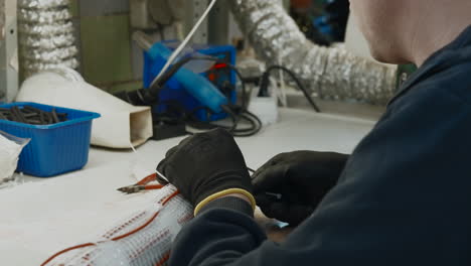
the black glove near x=296, y=183, width
Tell me briefly.
Answer:
Around 11 centimeters, I'd say.
Which lies at a shorter distance from the camera: the power cord near x=293, y=78 or the black glove near x=296, y=183? Tell me briefly.
Answer:
Going with the black glove.
Find the depth of the metal pliers near x=145, y=184. Tell me briefly.
Answer:
Approximately 190 centimeters.
